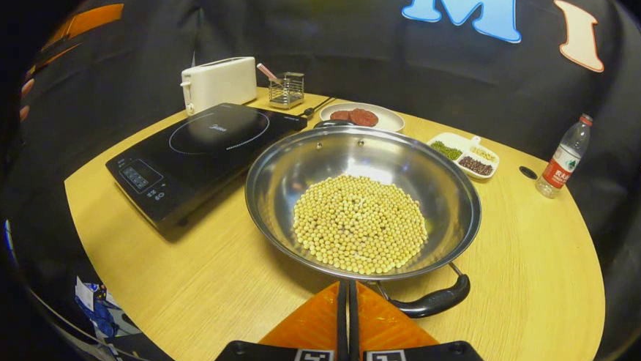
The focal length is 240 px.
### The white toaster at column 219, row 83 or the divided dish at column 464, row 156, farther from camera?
The white toaster

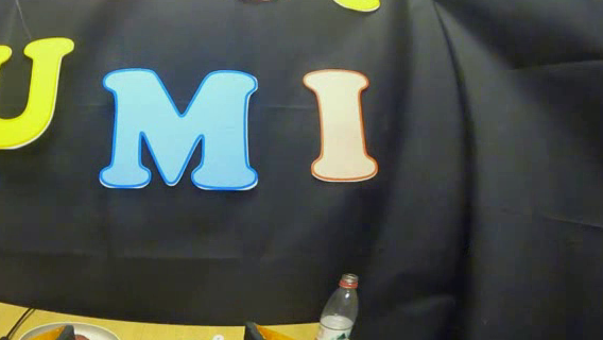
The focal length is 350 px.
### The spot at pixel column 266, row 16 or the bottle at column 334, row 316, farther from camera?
The spot at pixel column 266, row 16

